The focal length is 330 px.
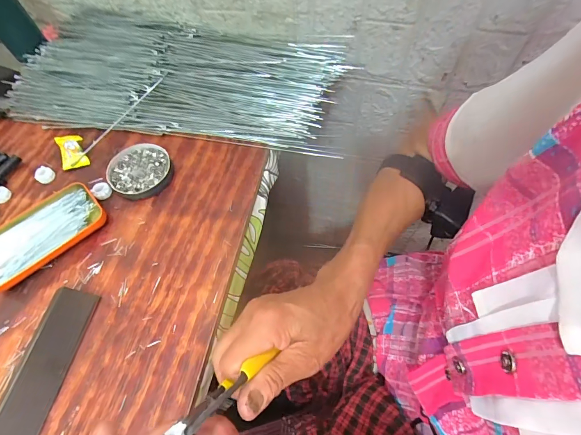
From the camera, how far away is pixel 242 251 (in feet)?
1.356

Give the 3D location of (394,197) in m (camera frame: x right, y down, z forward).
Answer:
(0.104, -0.020, 0.327)

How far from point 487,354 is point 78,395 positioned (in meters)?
0.366

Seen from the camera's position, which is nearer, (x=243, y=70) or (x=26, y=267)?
(x=26, y=267)

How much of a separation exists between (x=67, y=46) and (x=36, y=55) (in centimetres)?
4.9

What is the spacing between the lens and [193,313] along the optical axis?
0.350 metres

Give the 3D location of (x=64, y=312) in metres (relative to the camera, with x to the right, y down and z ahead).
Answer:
(-0.238, 0.100, 0.344)

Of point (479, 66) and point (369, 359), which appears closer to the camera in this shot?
point (369, 359)

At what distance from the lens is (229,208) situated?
0.412 meters

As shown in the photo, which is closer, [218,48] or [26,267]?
[26,267]

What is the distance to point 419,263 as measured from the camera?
495mm

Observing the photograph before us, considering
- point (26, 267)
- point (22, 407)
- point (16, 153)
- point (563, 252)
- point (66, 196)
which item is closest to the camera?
point (563, 252)

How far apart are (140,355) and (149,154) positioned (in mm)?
261

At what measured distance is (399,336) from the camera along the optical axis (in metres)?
0.428

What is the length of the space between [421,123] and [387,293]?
14.00 inches

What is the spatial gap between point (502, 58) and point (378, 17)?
0.198 meters

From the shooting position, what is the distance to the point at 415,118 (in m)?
0.626

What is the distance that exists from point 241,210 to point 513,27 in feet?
1.479

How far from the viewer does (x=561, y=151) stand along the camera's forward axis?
0.196 m

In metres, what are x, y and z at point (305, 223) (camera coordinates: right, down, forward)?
(0.049, 0.019, 1.108)

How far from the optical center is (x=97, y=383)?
1.058ft

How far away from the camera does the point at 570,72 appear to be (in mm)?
194

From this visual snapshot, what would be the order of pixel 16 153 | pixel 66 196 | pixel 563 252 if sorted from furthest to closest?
1. pixel 16 153
2. pixel 66 196
3. pixel 563 252
